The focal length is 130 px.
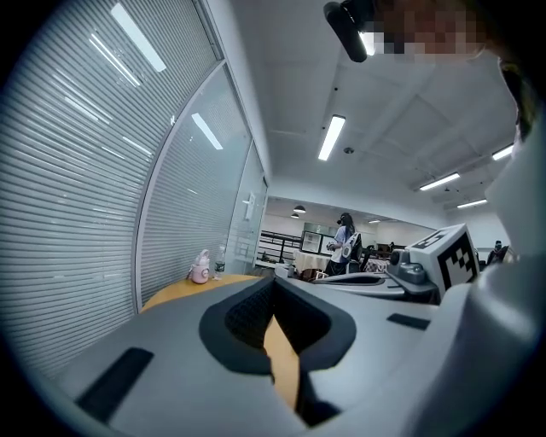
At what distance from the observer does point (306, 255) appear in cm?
243.9

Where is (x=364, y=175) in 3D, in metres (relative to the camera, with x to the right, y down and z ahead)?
(2.930, -1.323, 3.497)

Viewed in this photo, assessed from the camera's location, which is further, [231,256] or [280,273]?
[280,273]

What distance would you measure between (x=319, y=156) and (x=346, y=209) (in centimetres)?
192.3

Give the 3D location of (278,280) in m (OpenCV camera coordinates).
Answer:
(0.005, 0.056, 0.106)

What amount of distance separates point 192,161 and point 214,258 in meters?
0.946

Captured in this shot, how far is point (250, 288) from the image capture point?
89 mm

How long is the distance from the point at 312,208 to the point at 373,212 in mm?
2255

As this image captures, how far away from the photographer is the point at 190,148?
67.9 centimetres

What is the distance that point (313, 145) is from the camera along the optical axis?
3.150m

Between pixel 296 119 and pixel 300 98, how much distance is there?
22.07 inches

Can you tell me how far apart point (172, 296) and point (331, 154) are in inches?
165.32

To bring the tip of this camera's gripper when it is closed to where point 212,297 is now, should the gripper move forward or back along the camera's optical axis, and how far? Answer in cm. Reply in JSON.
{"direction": "back", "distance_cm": 3.8}

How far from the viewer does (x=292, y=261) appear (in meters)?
3.518

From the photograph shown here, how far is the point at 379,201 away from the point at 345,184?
127.3 centimetres

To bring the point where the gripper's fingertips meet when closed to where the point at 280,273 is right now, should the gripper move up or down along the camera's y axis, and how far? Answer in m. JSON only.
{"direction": "down", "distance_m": 1.312}

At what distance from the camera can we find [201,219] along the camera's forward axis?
37.70 inches

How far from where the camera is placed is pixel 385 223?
474.9 centimetres

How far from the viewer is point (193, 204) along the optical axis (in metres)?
0.829

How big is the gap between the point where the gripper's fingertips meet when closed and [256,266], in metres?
3.595

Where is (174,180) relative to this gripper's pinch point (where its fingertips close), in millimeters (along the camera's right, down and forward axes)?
(-572, -262, 511)

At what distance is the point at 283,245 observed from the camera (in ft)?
11.562

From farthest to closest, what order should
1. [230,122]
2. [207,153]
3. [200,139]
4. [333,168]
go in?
[333,168], [230,122], [207,153], [200,139]

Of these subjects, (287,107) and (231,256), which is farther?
(287,107)

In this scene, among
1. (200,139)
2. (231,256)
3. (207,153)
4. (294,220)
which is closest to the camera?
(200,139)

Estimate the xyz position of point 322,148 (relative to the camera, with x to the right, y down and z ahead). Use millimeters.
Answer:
(948, -1309, 2225)

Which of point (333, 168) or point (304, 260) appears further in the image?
point (333, 168)
